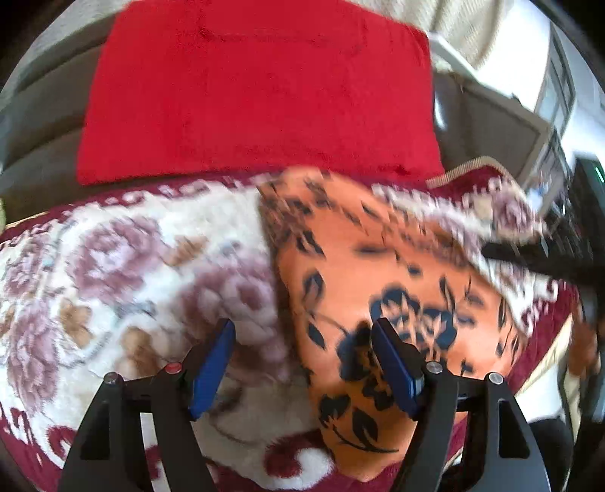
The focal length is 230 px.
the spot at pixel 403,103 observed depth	0.46 m.
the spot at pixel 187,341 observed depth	0.17 m.
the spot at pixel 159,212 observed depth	0.27 m.
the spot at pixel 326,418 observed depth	0.11 m.
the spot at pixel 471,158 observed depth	0.65 m.
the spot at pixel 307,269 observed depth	0.16 m.
